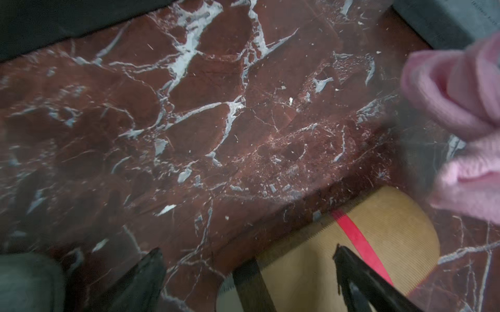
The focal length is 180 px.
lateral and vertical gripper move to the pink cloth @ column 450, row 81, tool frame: Right: 0.141m; up: 0.076m.
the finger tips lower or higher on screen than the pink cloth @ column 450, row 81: Lower.
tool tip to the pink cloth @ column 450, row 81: 0.174m.
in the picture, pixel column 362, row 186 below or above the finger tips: Above.
